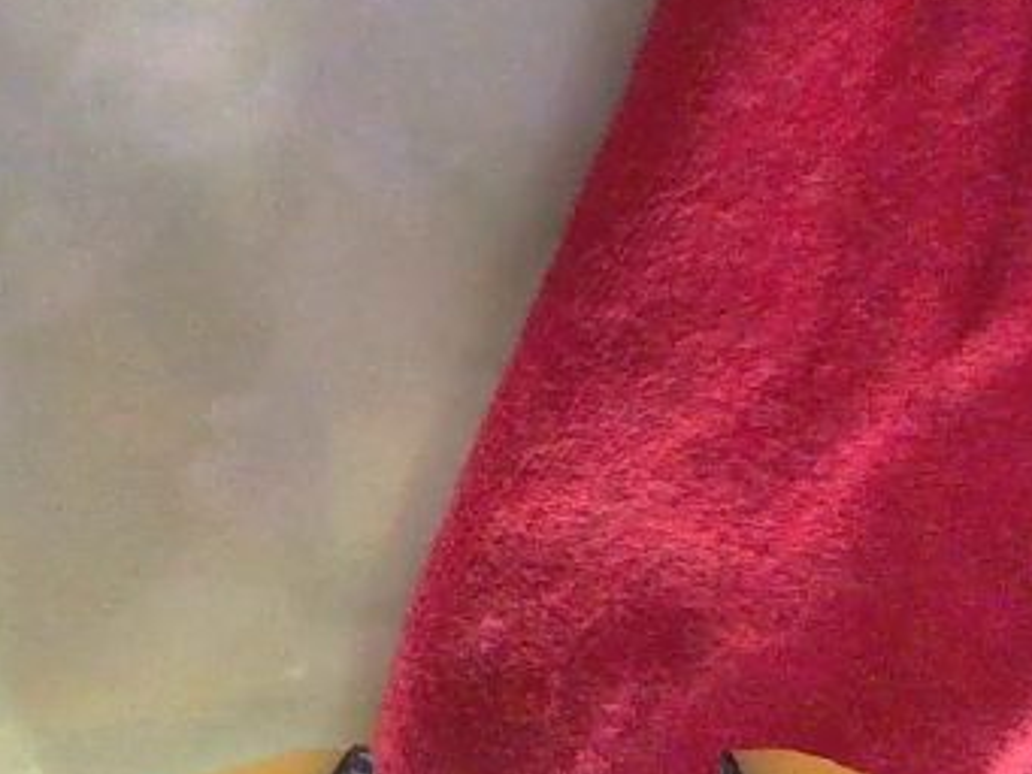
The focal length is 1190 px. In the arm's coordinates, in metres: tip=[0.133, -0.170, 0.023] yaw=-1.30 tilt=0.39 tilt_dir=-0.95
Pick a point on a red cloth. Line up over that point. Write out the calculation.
Red cloth: pixel (982, 246)
Where the gripper would land: (499, 664)
Offset right in the picture ≈ 0.045 m
Offset up in the picture ≈ 0.034 m
Picture right, in the arm's axes = (cos(yaw), sin(yaw)) = (cos(-1.30), sin(-1.30)) = (0.267, -0.964)
Picture up, in the arm's axes = (-sin(yaw), cos(yaw)) = (0.964, 0.267)
Move = offset right * picture right + offset up * picture up = 0.045 * (0.267, -0.964) + 0.034 * (0.964, 0.267) = (0.045, -0.034) m
New position = tip + move = (0.133, -0.170) + (0.045, -0.034) = (0.178, -0.204) m
Distance to move = sqrt(0.045^2 + (-0.034)^2) = 0.056 m
Lined up before the move (within 0.02 m)? 0.056 >= 0.02, so no
